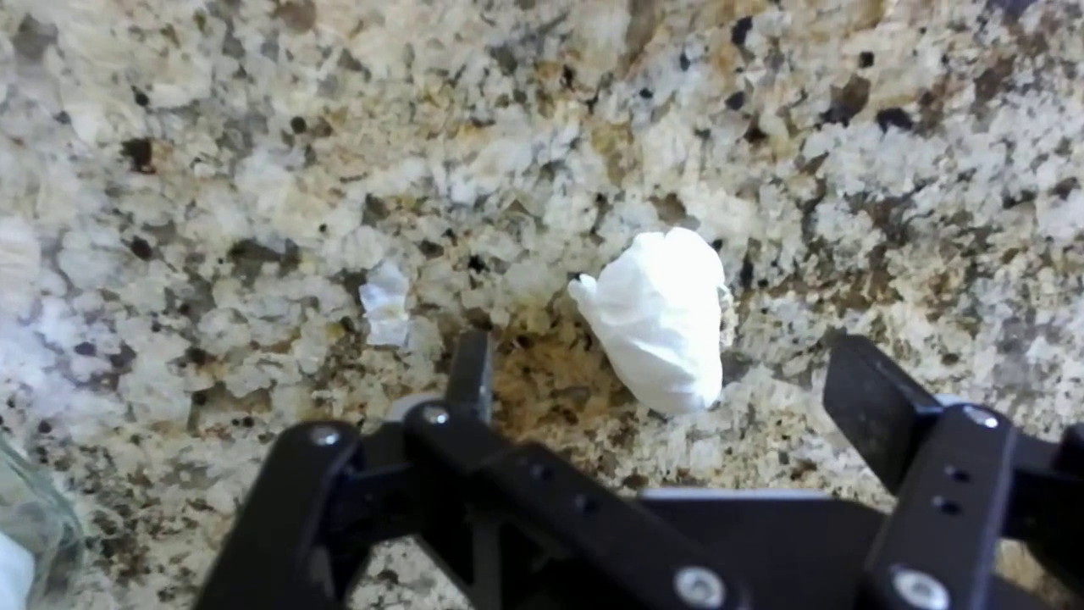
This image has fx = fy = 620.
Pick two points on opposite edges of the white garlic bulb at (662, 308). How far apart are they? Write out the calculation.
Physical size ≈ 5.4 cm
Opposite edges: (627, 248), (717, 400)
Apparent size = √((717 - 627)² + (400 - 248)²) = 177 px
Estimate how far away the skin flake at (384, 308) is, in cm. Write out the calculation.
Physical size ≈ 2.8 cm
Opposite edges: (384, 261), (384, 345)
Apparent size = 345 - 261 = 84 px
Distance from the camera = focal length · physical size / apparent size = 620 · 2.8 / 84 = 20.7 cm
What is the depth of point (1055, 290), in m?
0.221
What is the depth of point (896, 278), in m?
0.214
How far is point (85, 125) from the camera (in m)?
0.175
